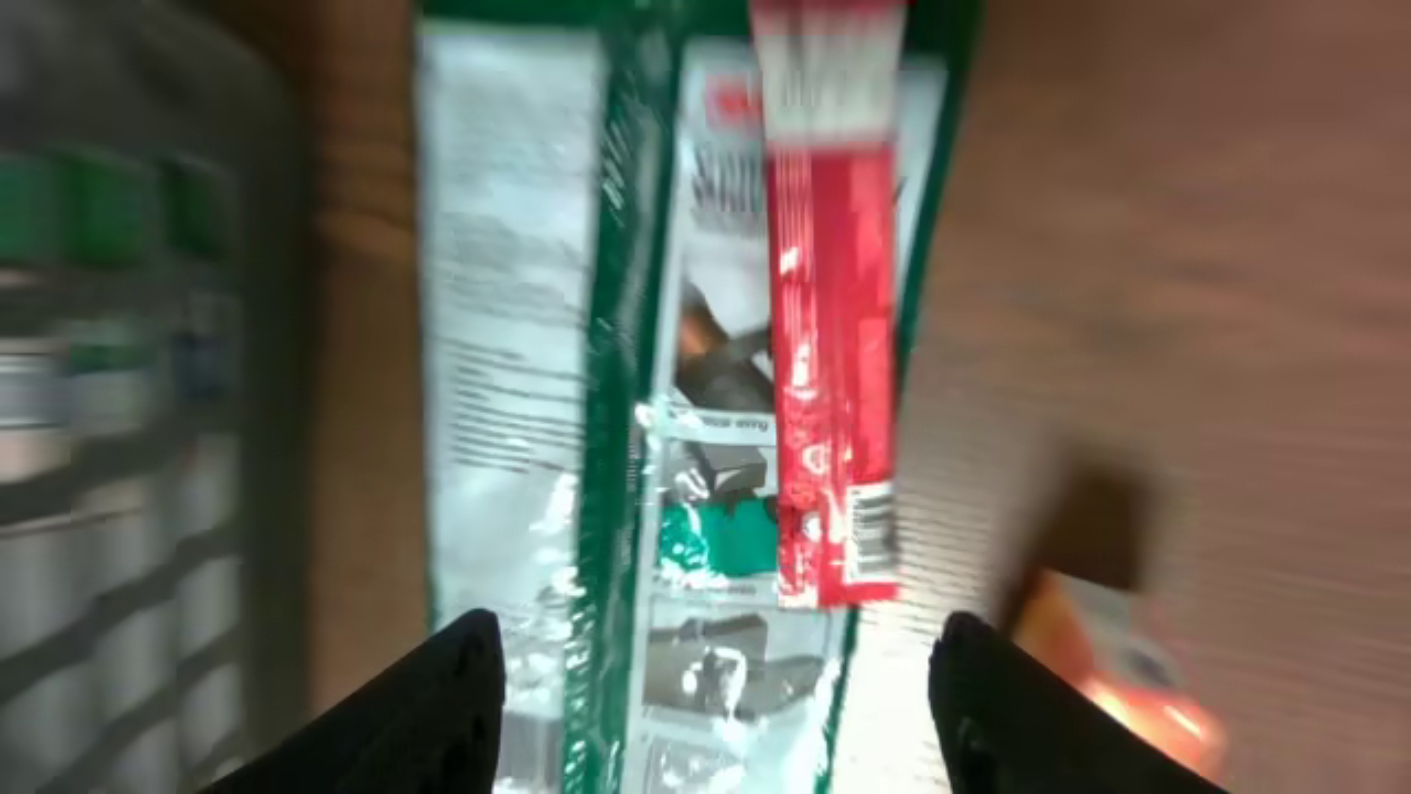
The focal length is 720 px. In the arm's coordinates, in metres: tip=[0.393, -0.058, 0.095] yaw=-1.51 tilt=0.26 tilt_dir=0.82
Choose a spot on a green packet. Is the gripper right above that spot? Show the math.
Green packet: pixel (596, 245)
Spot straight below the gripper: (772, 437)
Error right in the image ~ -0.045 m
Error up in the image ~ 0.046 m
Image right, in the arm's axes = (cos(yaw), sin(yaw)) = (cos(-1.51), sin(-1.51)) = (0.061, -0.998)
Image up, in the arm's axes = (-sin(yaw), cos(yaw)) = (0.998, 0.061)
Move = error right * image right + error up * image up = -0.045 * (0.061, -0.998) + 0.046 * (0.998, 0.061) = (0.043, 0.048) m
Goal = tip + move = (0.393, -0.058) + (0.043, 0.048) = (0.436, -0.010) m
Length of the move = sqrt(0.043**2 + 0.048**2) = 0.064 m
Lined up (within 0.02 m)? 0.064 >= 0.02, so no
